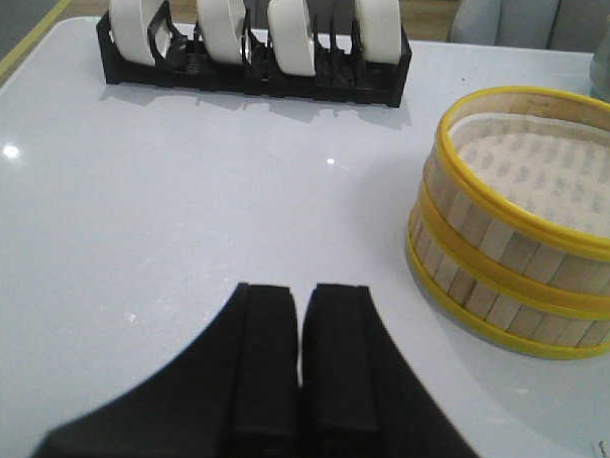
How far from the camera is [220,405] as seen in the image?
0.241ft

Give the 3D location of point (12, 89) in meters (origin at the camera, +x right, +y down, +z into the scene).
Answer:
(-0.374, -0.179, 0.628)

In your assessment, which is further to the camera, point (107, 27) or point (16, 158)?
point (107, 27)

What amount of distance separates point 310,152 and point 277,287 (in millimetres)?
486

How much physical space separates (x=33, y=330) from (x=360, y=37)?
512mm

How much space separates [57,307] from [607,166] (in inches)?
19.33

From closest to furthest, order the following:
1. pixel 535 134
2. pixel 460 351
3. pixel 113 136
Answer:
1. pixel 460 351
2. pixel 535 134
3. pixel 113 136

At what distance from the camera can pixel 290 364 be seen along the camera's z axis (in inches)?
3.48

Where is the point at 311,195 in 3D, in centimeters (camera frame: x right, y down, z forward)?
(0.7, -3.7, 53.4)

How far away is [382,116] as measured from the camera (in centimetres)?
66.4

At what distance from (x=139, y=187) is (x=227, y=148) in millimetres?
115

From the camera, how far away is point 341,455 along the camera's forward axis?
74 mm

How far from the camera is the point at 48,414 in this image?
34.6 centimetres

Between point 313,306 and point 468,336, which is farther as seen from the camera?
point 468,336

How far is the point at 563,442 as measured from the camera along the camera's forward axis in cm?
36.5

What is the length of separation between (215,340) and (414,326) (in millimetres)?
356

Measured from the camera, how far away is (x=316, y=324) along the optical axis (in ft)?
0.329

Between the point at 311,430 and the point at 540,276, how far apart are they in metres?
0.330

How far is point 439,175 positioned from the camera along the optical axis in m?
0.404

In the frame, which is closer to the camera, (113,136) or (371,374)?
(371,374)

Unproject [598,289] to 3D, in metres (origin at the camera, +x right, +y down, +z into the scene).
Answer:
(0.206, 0.042, 0.353)

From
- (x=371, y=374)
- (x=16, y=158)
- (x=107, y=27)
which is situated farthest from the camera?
(x=107, y=27)

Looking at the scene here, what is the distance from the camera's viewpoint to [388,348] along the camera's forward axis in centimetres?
9.3
